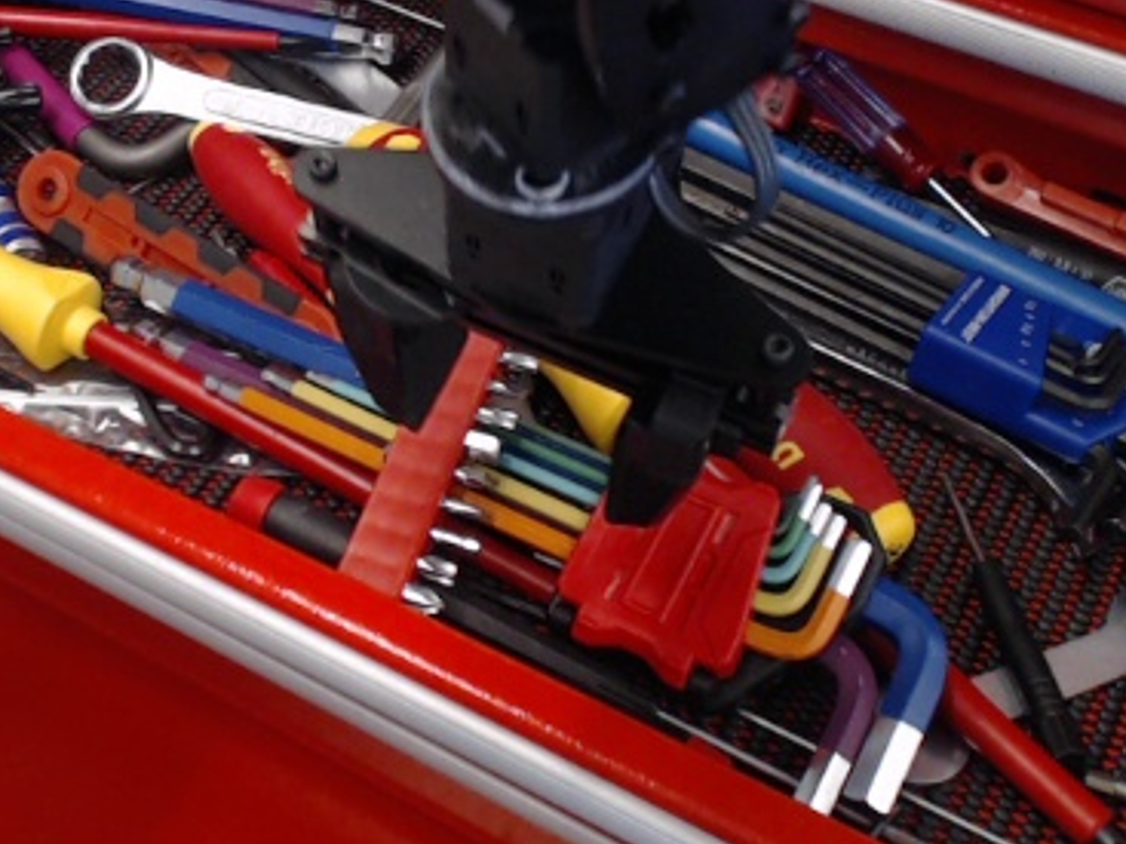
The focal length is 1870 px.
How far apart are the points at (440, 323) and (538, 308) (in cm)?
7.1
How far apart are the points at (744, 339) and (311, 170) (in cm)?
8.5
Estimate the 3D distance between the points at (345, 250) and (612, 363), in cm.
5.5
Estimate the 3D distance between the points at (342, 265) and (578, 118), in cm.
8.8
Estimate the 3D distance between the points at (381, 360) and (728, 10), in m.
0.130
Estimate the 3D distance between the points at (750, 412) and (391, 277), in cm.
7.2
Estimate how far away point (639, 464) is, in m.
0.349
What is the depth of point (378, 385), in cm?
38.3
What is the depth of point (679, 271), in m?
0.333
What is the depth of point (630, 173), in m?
0.290
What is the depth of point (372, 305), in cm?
35.2
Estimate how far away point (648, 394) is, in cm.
34.0
